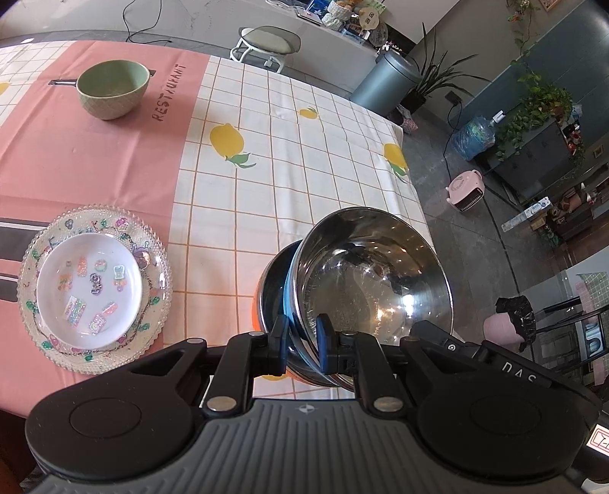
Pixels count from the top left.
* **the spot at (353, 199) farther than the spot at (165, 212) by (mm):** 144
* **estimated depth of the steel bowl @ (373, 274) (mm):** 211
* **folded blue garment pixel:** folded blue garment not visible
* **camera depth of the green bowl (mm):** 259
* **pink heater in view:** yes
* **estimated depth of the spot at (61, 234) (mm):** 180
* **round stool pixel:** (267, 42)
